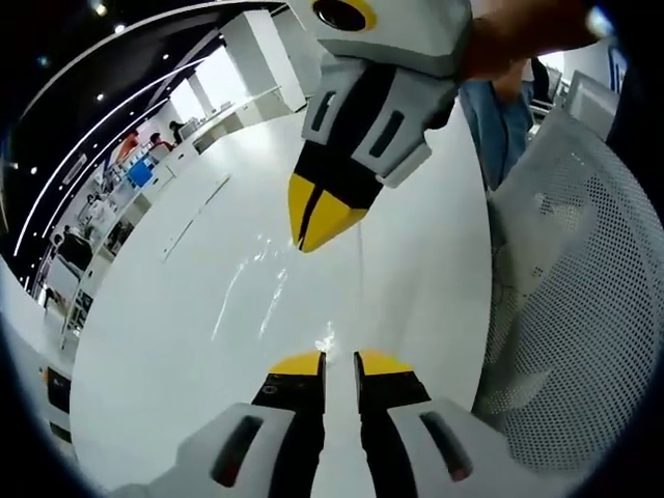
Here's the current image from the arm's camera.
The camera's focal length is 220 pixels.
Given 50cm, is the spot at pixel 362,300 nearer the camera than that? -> yes
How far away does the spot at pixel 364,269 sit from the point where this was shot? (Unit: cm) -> It's 23.5cm away.
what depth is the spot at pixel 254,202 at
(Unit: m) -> Estimated at 0.392m.
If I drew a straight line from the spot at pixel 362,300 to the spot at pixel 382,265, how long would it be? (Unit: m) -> Around 0.045m.
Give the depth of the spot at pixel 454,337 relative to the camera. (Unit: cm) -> Looks like 16.2cm.
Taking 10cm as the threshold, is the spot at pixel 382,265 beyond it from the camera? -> yes
